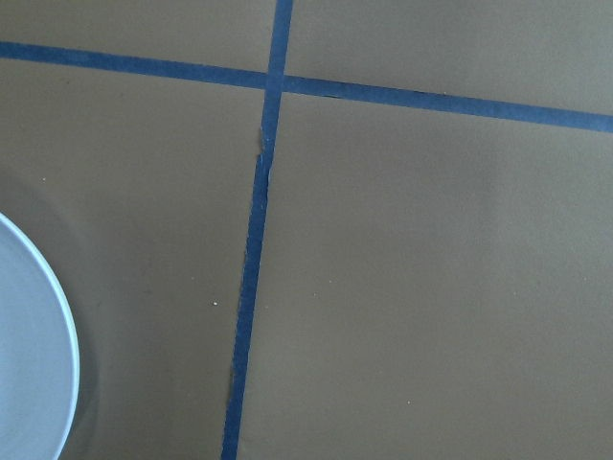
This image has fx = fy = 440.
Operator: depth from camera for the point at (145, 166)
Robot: 27.5 cm
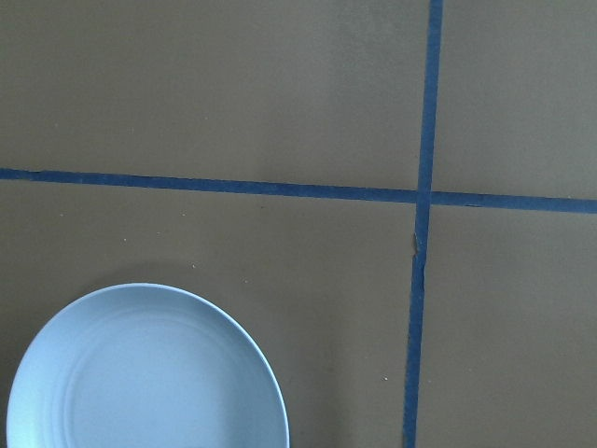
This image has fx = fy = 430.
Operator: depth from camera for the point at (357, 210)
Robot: 34.2 cm
